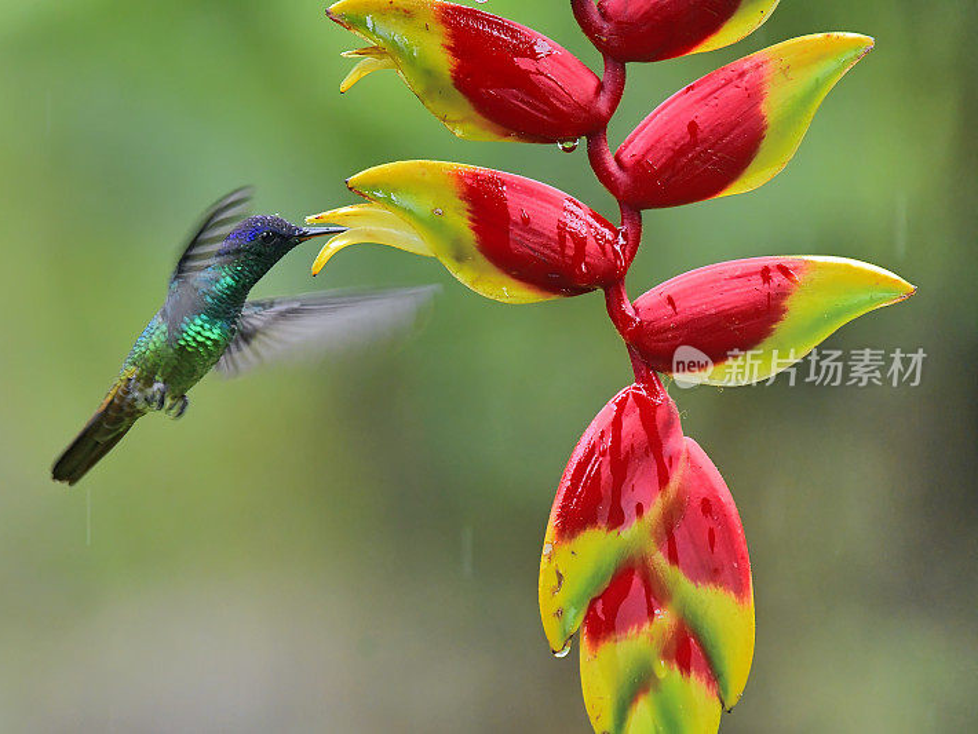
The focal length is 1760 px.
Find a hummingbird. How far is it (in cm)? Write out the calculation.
Pixel: (229, 322)
Edges: (53, 466), (345, 229)
Size in the image = sqrt((345 - 53)^2 + (466 - 229)^2) = 376 px
Actual size: about 10.0 cm
Distance from the camera = focal length * actual size / size in the image = 1760 * 10.0 / 376 = 46.8 cm
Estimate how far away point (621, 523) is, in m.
0.342
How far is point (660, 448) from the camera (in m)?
0.344
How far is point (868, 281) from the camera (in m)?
0.339
